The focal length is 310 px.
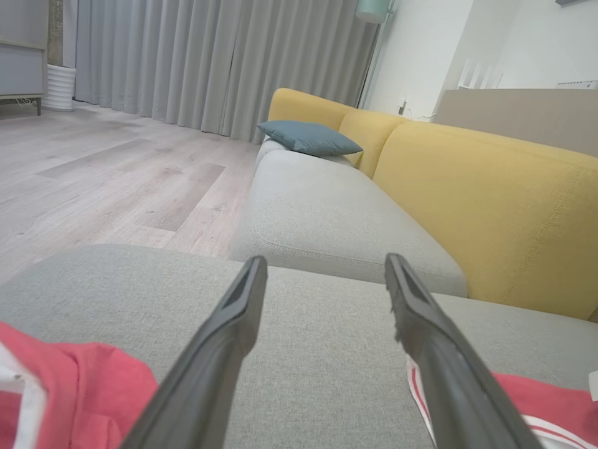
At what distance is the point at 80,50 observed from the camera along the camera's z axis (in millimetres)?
3218

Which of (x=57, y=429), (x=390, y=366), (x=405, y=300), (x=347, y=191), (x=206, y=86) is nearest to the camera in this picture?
(x=405, y=300)

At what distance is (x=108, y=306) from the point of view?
0.321 meters

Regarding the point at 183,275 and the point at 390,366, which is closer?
the point at 390,366

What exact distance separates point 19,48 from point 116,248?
256.2 cm

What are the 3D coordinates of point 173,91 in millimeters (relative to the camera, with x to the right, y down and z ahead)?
(-1328, -1408, 3389)

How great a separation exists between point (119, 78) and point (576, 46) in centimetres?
379.0

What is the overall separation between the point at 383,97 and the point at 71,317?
286.3 centimetres

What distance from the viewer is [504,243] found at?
67.5 centimetres

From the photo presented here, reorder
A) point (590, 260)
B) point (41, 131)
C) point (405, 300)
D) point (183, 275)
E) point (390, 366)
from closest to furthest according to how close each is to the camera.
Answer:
point (405, 300)
point (390, 366)
point (183, 275)
point (590, 260)
point (41, 131)

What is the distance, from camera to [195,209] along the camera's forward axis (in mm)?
1504

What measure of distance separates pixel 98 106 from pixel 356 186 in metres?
3.404

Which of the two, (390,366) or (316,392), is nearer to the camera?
(316,392)

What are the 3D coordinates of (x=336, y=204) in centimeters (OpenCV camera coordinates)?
(10.8, -5.7, 86.3)

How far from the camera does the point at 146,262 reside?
417mm

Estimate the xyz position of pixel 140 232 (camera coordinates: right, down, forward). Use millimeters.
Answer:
(-597, 31, 1197)

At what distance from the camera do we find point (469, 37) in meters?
1.629

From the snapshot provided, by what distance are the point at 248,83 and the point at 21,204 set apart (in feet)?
8.917

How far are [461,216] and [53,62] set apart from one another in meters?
3.360

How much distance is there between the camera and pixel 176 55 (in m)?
3.270

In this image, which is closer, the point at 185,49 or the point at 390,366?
the point at 390,366

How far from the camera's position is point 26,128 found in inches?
80.72

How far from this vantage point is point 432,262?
0.705 meters
